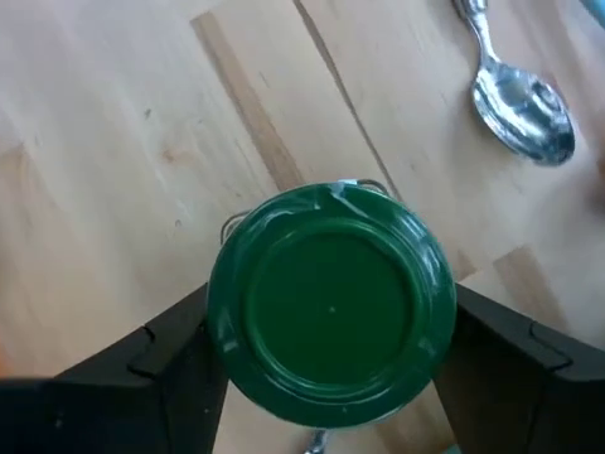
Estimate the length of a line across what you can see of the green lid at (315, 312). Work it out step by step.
Actual size ≈ 4.5 cm
Endpoints: (223, 364), (439, 244)
Apparent size = √((439 - 223)² + (364 - 244)²) = 247 px
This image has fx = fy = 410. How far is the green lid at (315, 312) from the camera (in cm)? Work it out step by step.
Depth = focal length · actual size / apparent size = 410 · 4.5 / 247 = 7.5 cm
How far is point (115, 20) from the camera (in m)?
0.173
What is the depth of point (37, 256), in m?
0.176
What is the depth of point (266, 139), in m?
0.177
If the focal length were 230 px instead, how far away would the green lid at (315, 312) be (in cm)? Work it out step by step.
Depth = focal length · actual size / apparent size = 230 · 4.5 / 247 = 4.2 cm
